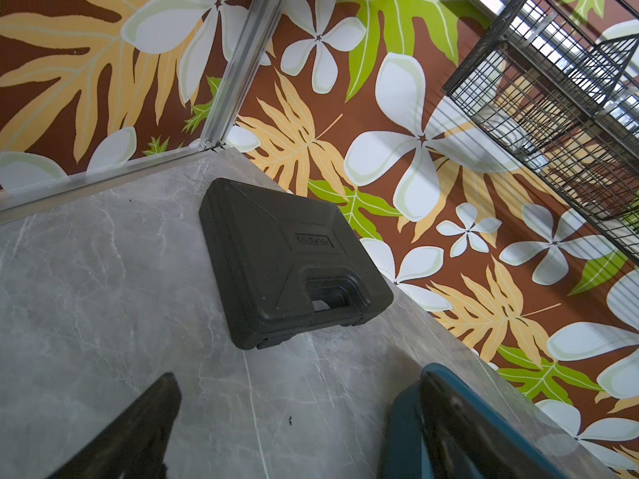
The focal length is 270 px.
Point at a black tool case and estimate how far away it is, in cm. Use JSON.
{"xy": [290, 266], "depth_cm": 28.9}
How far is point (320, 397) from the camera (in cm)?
28.6
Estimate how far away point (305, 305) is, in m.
0.265
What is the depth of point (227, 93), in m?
0.498
